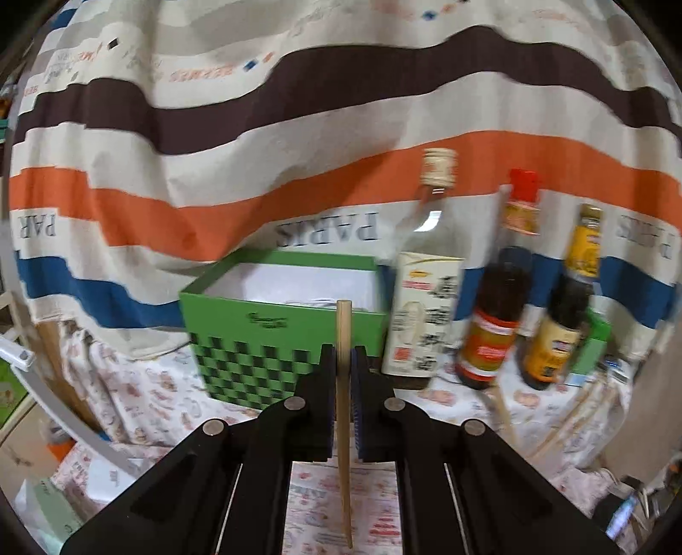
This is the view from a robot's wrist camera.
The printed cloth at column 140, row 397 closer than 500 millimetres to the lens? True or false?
True.
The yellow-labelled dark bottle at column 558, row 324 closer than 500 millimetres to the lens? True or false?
True.
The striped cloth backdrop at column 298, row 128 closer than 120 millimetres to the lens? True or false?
False.
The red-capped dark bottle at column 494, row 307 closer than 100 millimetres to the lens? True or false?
False.
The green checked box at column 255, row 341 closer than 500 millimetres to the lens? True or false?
True.
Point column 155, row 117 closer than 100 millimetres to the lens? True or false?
False.
